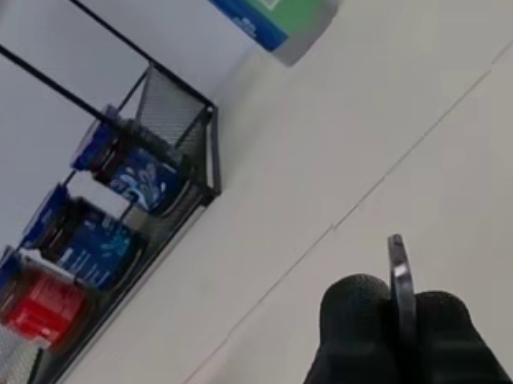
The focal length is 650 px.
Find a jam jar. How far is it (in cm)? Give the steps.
Position in the image: (71, 233)
Edges: (65, 269), (101, 211)
Apparent size = √((101 − 65)² + (269 − 211)²) = 68 px
Physical size ≈ 5.3 cm
Depth = focal length × physical size ÷ apparent size = 650 × 5.3 ÷ 68 = 50.7 cm
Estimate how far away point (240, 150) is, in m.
0.460
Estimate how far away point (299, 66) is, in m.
0.458
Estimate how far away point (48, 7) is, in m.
0.558
